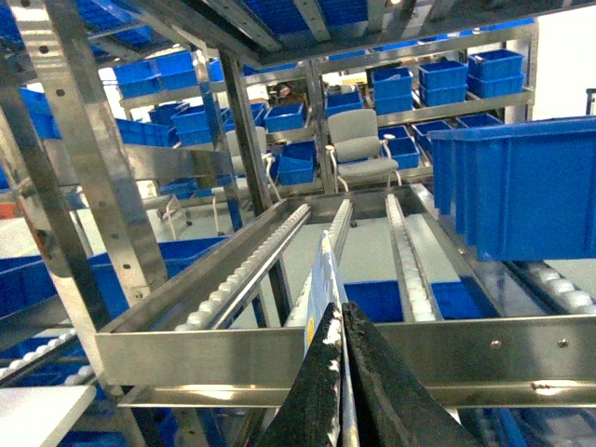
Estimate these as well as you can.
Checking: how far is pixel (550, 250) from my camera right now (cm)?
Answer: 48.4
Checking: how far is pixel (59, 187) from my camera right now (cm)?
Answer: 53.6
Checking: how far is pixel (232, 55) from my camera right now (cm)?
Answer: 98.3
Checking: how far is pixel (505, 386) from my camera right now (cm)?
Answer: 38.4
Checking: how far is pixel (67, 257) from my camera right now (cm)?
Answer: 54.7
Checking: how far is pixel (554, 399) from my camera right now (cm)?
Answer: 37.0
